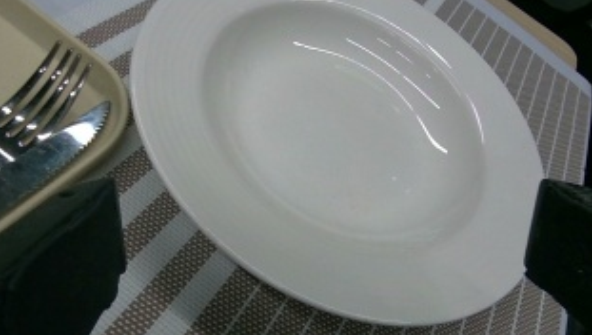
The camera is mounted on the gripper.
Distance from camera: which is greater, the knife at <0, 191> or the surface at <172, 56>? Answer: the surface at <172, 56>
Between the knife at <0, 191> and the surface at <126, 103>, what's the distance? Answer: 5.8 cm
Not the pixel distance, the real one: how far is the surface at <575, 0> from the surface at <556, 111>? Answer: 134.6 cm
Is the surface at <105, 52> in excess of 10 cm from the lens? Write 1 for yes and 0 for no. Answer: 1
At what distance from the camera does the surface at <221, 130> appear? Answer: 18.3 cm
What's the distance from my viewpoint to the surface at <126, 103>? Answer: 17.8 cm
